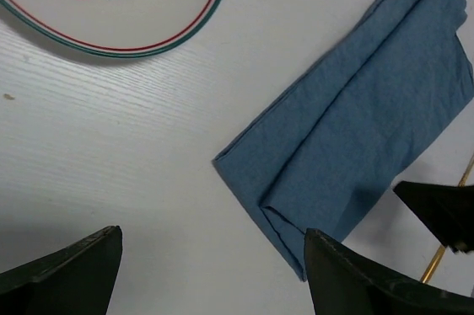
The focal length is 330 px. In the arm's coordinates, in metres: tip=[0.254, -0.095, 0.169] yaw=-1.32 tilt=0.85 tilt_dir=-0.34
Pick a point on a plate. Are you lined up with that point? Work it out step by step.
Plate: at (100, 24)
Where the gripper would land if lowered straight down: (118, 184)
Gap right in the picture ≈ -0.006 m
Gap up in the picture ≈ 0.124 m
Picture right, in the arm's axes = (cos(yaw), sin(yaw)) = (cos(-1.32), sin(-1.32)) = (0.248, -0.969)
Picture up, in the arm's axes = (-sin(yaw), cos(yaw)) = (0.969, 0.248)
Move = gap right × picture right + gap up × picture up = -0.006 × (0.248, -0.969) + 0.124 × (0.969, 0.248) = (0.119, 0.037) m
New position = tip + move = (0.254, -0.095) + (0.119, 0.037) = (0.373, -0.058) m
Distance to move = √(0.119² + 0.037²) = 0.125 m
Lined up (within 0.02 m)? 0.125 ≥ 0.02, so no
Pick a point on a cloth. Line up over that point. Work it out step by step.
Cloth: at (312, 164)
Where the gripper would land if lowered straight down: (118, 184)
Gap right in the picture ≈ 0.216 m
Gap up in the picture ≈ 0.005 m
Picture right, in the arm's axes = (cos(yaw), sin(yaw)) = (cos(-1.32), sin(-1.32)) = (0.248, -0.969)
Picture up, in the arm's axes = (-sin(yaw), cos(yaw)) = (0.969, 0.248)
Move = gap right × picture right + gap up × picture up = 0.216 × (0.248, -0.969) + 0.005 × (0.969, 0.248) = (0.058, -0.208) m
New position = tip + move = (0.254, -0.095) + (0.058, -0.208) = (0.312, -0.303) m
Distance to move = √(0.058² + (-0.208)²) = 0.216 m
Lined up before moving (within 0.02 m)? 0.216 ≥ 0.02, so no
